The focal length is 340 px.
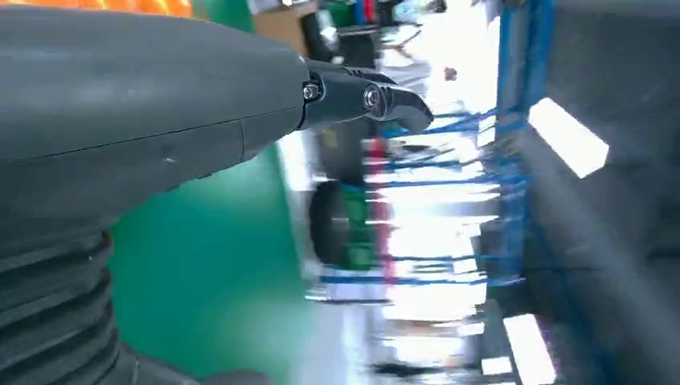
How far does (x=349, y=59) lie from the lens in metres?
1.379
